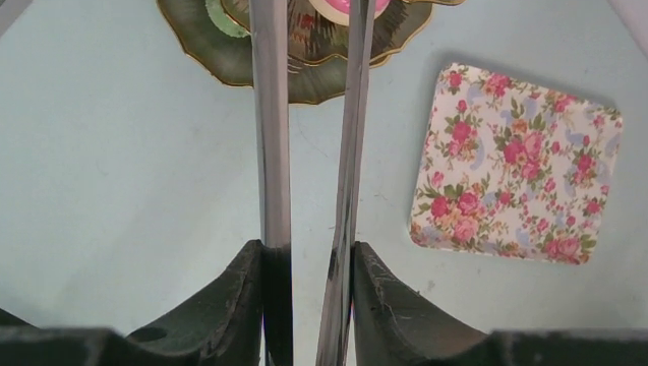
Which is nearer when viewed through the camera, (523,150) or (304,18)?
(304,18)

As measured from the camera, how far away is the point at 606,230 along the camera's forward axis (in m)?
0.624

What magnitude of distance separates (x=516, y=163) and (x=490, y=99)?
0.090 metres

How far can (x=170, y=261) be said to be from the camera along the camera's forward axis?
1.422 feet

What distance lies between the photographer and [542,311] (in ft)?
1.974

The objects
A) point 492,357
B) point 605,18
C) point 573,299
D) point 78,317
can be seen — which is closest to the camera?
point 492,357

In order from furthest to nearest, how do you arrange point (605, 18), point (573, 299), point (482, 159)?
point (573, 299) > point (605, 18) > point (482, 159)

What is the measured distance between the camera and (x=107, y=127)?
0.402 m

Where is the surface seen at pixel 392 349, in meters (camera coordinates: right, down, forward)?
(0.012, 0.030, 0.078)

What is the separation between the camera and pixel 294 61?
40.9cm

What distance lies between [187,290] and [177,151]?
0.141m

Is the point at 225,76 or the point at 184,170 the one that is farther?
the point at 184,170

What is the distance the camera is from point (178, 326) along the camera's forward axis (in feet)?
0.250

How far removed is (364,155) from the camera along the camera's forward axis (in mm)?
488

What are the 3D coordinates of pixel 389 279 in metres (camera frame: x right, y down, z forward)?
(0.016, 0.024, 0.108)

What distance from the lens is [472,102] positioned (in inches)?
20.58

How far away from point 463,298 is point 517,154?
7.67 inches

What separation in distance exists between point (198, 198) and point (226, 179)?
0.033 metres

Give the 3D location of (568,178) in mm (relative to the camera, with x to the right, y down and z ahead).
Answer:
(325, -6, 583)

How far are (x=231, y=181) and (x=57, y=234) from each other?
0.547 ft

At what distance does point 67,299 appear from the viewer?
40.7 centimetres

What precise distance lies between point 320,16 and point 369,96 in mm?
111
